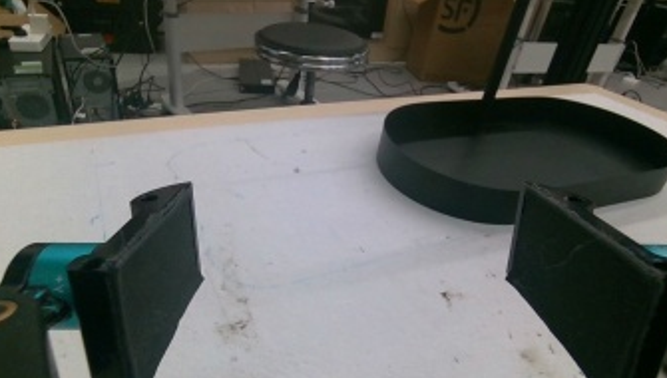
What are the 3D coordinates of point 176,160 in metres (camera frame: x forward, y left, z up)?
(0.338, 0.125, 0.023)

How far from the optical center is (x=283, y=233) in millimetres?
279

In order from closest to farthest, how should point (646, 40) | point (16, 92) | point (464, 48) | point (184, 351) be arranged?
point (184, 351), point (16, 92), point (464, 48), point (646, 40)

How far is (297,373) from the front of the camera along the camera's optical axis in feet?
0.638

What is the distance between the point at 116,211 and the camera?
10.85 inches

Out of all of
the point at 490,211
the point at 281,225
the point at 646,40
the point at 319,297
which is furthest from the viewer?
the point at 646,40

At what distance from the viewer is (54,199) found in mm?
278

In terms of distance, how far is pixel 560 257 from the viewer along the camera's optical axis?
0.090 meters

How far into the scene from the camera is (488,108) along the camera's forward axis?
0.461 m

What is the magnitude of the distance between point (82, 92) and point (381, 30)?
204.6 centimetres

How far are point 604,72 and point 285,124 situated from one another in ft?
8.841

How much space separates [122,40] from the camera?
2407 mm

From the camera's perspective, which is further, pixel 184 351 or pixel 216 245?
pixel 216 245

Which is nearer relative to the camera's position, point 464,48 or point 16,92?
point 16,92

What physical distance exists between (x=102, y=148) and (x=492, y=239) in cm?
30.6

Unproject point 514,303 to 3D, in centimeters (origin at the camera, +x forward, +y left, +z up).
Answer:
(25.1, -10.5, -6.7)

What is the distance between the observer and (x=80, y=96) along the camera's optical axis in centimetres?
142.6

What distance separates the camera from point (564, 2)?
2.370 meters

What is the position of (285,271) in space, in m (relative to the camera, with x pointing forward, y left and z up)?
(0.250, 0.028, -0.048)

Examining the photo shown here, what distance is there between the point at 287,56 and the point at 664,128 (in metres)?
0.803

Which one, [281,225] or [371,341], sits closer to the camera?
[371,341]

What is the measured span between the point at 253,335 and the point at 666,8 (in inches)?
173.72

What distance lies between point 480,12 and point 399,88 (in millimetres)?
613
